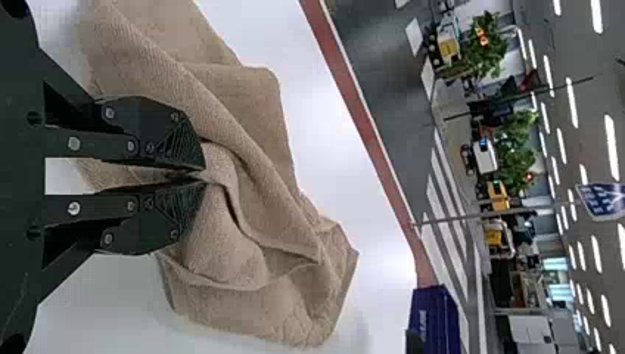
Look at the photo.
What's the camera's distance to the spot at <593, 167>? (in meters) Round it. 6.86 m
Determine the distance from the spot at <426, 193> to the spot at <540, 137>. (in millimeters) 8570 mm
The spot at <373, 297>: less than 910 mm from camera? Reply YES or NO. YES
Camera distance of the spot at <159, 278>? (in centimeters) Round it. 26 cm
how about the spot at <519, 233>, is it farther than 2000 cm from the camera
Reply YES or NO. NO
